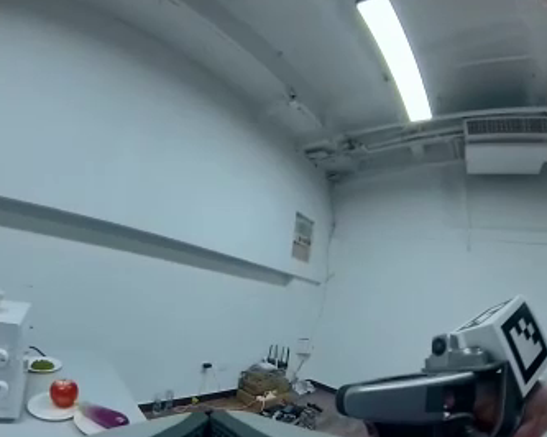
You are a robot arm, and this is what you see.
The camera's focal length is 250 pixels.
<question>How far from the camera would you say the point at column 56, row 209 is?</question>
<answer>~45.9 in.</answer>
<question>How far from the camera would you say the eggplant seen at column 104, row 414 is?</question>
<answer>~15.0 in.</answer>
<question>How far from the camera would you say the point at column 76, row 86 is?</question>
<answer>~52.9 in.</answer>
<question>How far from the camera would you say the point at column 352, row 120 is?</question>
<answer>~123.0 in.</answer>
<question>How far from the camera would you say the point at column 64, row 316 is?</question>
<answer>~45.8 in.</answer>
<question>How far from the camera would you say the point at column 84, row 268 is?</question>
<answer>~52.7 in.</answer>
